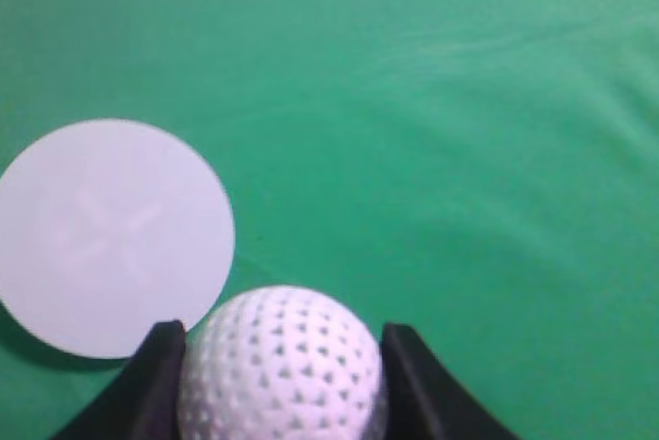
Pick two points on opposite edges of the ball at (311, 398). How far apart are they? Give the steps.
Actual span ≈ 3.5 cm
Edge pixels: (181, 398), (383, 398)
Span in the image = 383 - 181 = 202 px
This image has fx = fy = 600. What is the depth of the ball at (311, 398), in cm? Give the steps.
Depth = focal length * actual span / span in the image = 600 * 3.5 / 202 = 10.4 cm
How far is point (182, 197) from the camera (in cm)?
30.6
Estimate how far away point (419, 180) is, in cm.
30.9
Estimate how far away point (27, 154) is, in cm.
30.3
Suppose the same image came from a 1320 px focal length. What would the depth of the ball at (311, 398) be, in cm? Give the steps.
Depth = focal length * actual span / span in the image = 1320 * 3.5 / 202 = 22.9 cm
